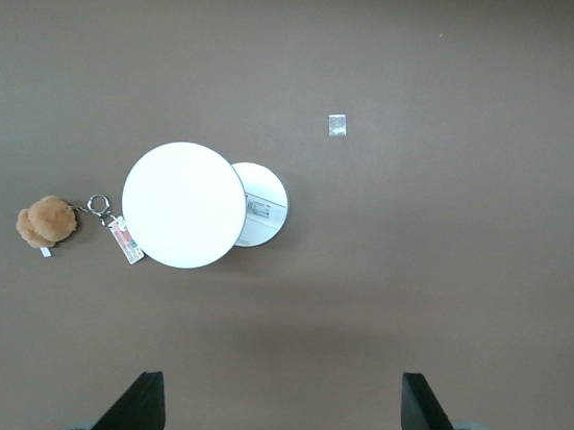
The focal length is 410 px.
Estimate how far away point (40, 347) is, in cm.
61.4
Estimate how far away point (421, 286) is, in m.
0.603
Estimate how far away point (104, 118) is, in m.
0.583
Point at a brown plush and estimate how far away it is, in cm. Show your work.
Position in the image: (48, 222)
Edge pixels: (22, 236), (70, 207)
Apparent size = √((70 - 22)² + (236 - 207)²) = 56 px
Physical size ≈ 7.5 cm
Distance from the camera = focal length × physical size / apparent size = 410 × 7.5 / 56 = 54.9 cm
